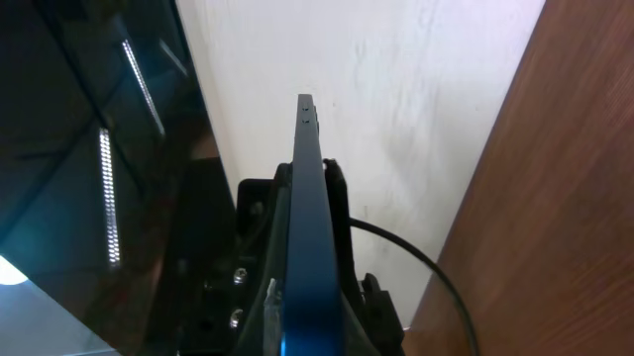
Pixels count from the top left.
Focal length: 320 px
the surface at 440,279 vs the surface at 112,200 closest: surface at 440,279
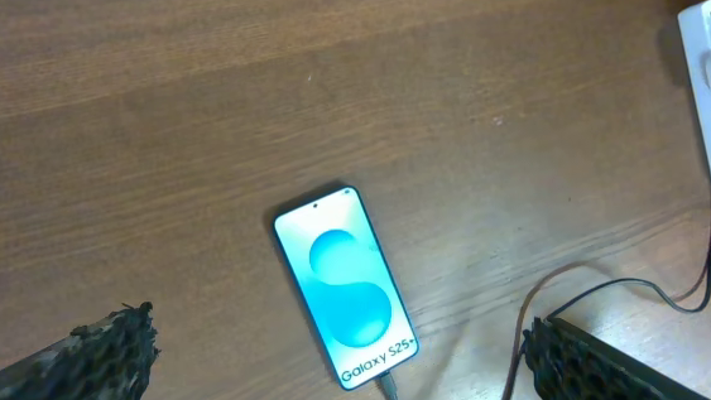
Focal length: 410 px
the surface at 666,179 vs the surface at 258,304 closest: surface at 258,304
